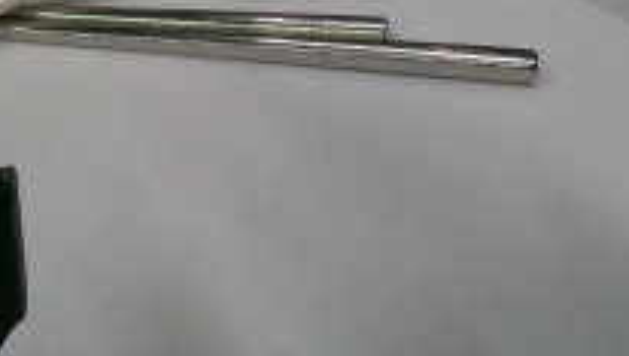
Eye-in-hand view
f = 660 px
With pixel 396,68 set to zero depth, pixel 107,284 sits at -2.8 cm.
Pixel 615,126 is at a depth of 15.4 cm.
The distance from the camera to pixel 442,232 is 14.1 cm.
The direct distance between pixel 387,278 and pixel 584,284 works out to 3.8 cm.
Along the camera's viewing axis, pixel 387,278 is 13.7 cm out.
